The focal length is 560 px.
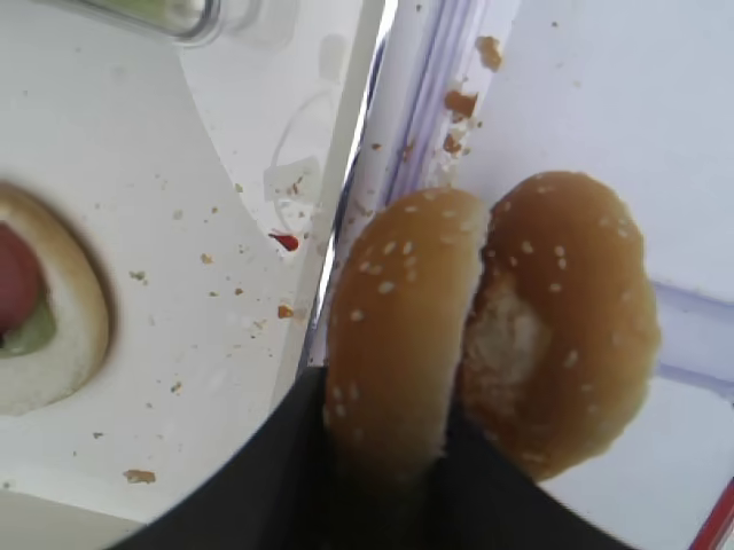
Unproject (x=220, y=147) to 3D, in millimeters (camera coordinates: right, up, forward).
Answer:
(-51, 38, 191)

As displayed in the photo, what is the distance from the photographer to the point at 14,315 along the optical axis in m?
0.185

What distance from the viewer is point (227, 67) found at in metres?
0.182

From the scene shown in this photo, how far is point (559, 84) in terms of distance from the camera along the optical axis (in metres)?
0.181

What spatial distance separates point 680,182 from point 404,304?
15.3 centimetres

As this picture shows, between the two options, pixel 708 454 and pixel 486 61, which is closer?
pixel 486 61

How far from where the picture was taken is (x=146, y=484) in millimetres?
240

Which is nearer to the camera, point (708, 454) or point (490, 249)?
point (490, 249)

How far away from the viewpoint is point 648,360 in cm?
12.1

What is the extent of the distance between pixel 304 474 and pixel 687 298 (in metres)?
0.176

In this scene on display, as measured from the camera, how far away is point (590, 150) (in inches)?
7.38

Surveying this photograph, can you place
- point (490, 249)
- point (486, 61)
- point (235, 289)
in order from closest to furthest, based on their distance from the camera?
point (490, 249), point (486, 61), point (235, 289)

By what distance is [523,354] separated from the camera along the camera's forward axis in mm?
129

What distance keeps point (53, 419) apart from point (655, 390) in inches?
9.45

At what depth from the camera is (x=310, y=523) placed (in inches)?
2.59

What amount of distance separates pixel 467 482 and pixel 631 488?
19.3cm

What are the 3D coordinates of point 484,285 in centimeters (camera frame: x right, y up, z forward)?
(2.9, -0.7, 14.1)

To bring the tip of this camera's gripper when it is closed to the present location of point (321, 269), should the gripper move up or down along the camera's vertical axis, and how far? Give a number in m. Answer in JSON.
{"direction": "up", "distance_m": 0.029}

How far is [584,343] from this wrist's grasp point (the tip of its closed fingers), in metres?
0.048

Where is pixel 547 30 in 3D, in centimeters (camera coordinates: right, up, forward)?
(5.5, 7.1, 17.6)

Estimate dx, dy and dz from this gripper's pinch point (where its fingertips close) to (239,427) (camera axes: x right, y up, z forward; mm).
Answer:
(-53, -36, 109)

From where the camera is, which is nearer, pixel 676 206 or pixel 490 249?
pixel 490 249

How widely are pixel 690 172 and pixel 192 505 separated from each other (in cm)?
18.6

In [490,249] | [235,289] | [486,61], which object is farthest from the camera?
[235,289]

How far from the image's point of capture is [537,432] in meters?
0.129

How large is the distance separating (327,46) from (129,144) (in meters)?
0.076

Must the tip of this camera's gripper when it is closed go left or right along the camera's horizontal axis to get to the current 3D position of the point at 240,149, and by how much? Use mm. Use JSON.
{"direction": "left", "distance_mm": 44}
